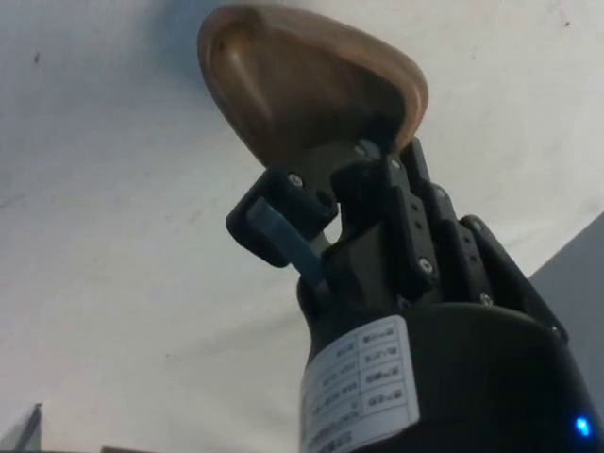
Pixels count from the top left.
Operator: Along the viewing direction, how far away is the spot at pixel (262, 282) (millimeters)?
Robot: 438 millimeters
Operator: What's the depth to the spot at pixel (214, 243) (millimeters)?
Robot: 381 millimeters
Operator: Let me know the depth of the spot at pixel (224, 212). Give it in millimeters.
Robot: 363 millimeters
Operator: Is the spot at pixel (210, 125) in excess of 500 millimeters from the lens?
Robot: no
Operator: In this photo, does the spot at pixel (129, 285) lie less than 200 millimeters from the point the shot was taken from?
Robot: no
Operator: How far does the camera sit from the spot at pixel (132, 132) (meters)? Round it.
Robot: 0.29 meters
